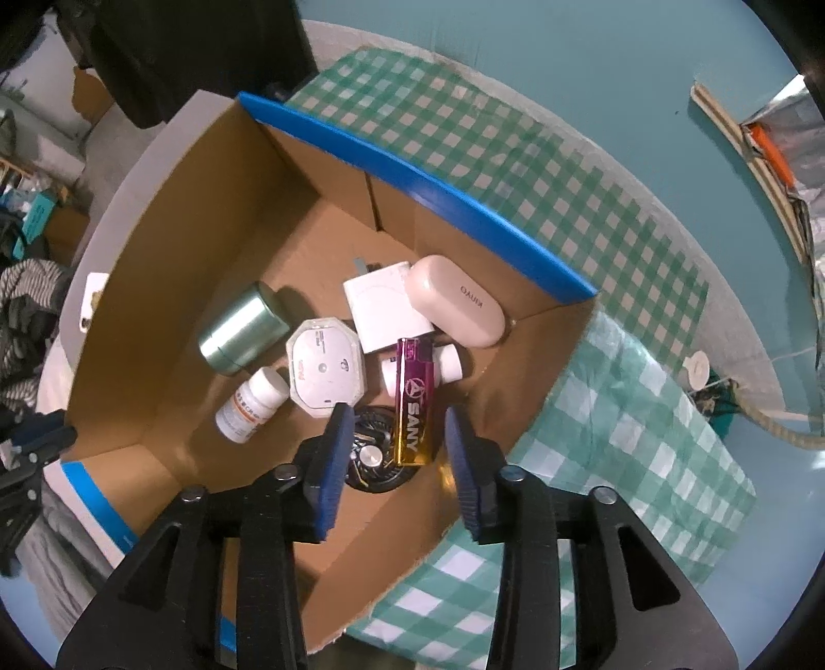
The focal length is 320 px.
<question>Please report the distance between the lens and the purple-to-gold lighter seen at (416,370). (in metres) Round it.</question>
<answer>Roughly 0.19 metres.</answer>
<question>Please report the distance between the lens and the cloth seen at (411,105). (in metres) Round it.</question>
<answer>Roughly 0.61 metres.</answer>
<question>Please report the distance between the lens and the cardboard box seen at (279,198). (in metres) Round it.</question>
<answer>Roughly 0.24 metres.</answer>
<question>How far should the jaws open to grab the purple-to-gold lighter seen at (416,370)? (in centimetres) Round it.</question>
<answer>The purple-to-gold lighter seen at (416,370): about 2 centimetres.</answer>
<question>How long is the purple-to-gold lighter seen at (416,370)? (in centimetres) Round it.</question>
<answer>close to 8 centimetres</answer>
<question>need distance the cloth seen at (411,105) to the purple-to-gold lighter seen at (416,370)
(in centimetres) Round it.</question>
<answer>Somewhere around 70 centimetres.</answer>
